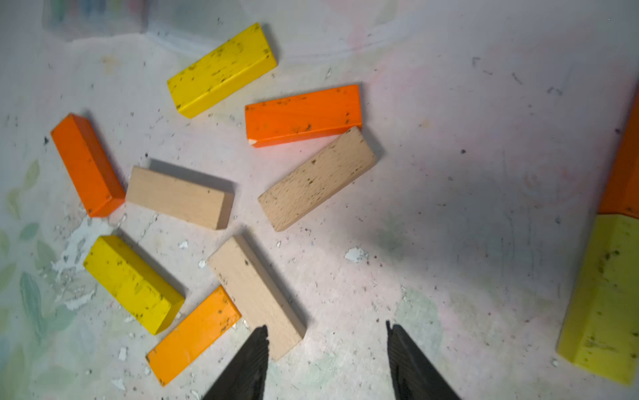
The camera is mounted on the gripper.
true length of the yellow block located at (243, 59) = 9 cm.
the orange block located at (85, 160) tip-to-tip length = 9 cm.
closer to viewer the yellow bar located at (584, 349) vs the orange block located at (85, 160) = The yellow bar.
the yellow block located at (243, 59)–the orange block located at (85, 160) distance = 17 cm.
